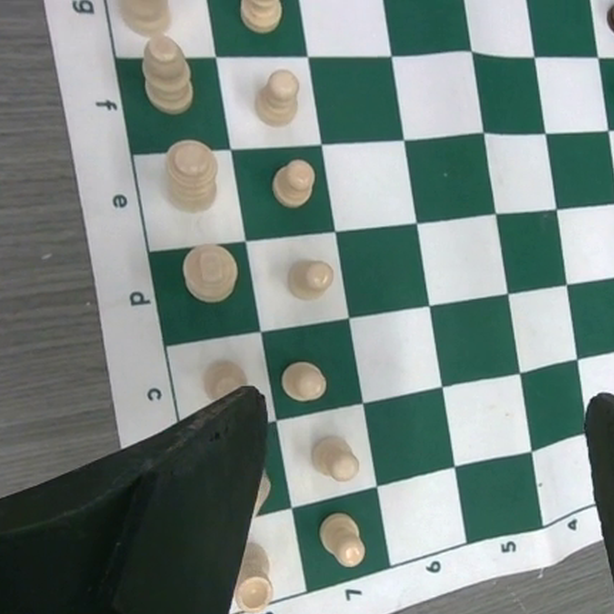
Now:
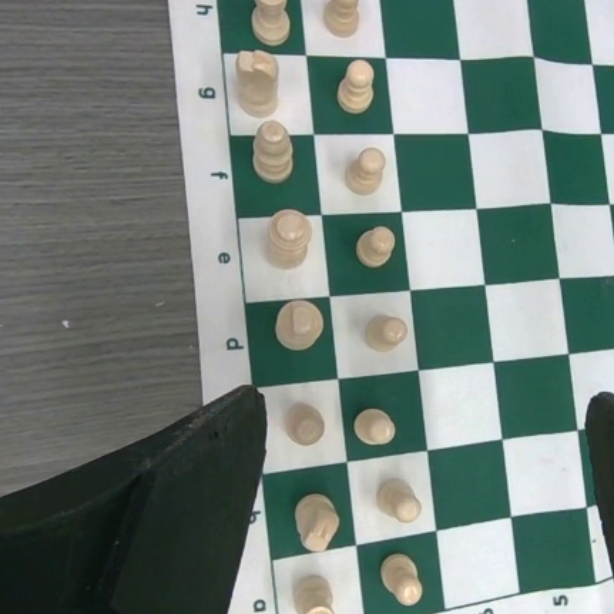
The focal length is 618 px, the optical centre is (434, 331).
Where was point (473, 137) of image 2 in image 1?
[397, 60]
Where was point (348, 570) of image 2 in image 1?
[284, 535]
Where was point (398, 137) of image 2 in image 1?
[313, 60]
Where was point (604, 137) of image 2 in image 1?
[538, 60]
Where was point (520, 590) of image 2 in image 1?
[467, 540]
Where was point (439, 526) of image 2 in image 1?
[379, 481]
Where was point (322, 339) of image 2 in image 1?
[239, 289]
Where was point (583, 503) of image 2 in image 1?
[528, 447]
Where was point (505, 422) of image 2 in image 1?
[444, 369]
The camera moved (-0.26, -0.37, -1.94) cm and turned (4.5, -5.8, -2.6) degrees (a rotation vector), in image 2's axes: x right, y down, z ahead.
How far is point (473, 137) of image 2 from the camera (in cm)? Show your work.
Match in image 1: (397, 60)
Lens distortion: small
With the camera's turn undone = (397, 60) rotated by (-4.5, 5.8, 2.6) degrees = (471, 116)
Parallax in y = 116 - 137 = -21 px
Pixels from centre = 116 - 331 = -215 px
Depth = (focal length × move down - pixels from centre × move ahead) / parallax = (618 × (-0.37) - (-215) × (-1.94)) / (-21) = (-228.66 - 417.1) / (-21) = -645.76 / (-21) = 30.8 cm
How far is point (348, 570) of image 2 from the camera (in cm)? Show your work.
Match in image 1: (284, 535)
Lens distortion: small
With the camera's turn undone = (284, 535) rotated by (-4.5, 5.8, 2.6) degrees = (335, 580)
Parallax in x = 335 - 348 = -13 px
Pixels from centre = 335 - 434 = -99 px
Depth = (focal length × move right - pixels from centre × move ahead) / parallax = (618 × (-0.26) - (-99) × (-1.94)) / (-13) = (-160.68 - 192.06) / (-13) = -352.74 / (-13) = 27.1 cm
